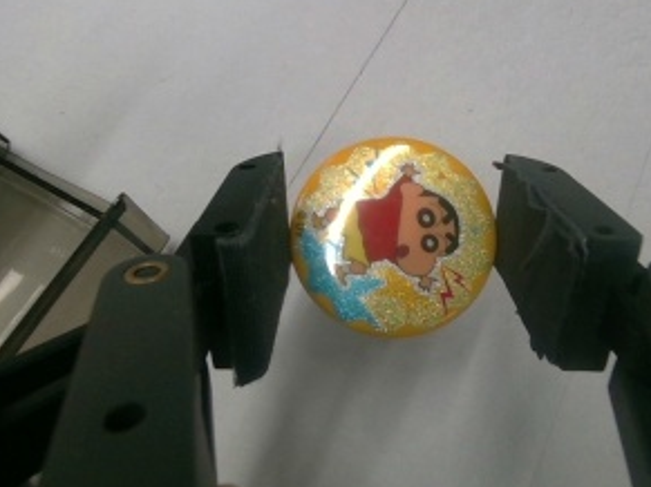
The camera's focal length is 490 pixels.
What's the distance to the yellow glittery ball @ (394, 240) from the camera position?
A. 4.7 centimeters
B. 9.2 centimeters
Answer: B.
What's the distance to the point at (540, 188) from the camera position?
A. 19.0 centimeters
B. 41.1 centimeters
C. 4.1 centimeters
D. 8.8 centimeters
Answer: D.
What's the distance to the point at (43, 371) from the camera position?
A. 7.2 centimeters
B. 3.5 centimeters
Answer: A.
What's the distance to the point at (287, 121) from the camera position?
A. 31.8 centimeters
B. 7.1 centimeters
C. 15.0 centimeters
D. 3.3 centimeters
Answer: C.
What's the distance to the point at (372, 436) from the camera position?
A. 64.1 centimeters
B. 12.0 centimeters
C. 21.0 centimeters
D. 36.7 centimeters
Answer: B.
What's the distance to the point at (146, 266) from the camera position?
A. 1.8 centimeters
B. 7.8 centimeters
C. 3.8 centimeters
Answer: B.
